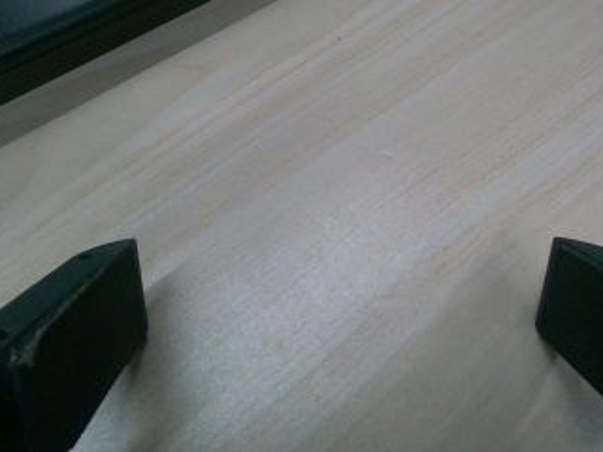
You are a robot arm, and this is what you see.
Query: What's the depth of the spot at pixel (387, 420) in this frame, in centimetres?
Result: 10.0
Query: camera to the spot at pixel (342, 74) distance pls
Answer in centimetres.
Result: 15.6
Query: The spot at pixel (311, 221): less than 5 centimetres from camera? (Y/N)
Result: N
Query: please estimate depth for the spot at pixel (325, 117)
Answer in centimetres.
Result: 14.5
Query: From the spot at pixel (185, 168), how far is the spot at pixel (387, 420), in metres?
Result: 0.097
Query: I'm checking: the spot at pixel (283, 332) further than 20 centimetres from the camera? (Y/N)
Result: N
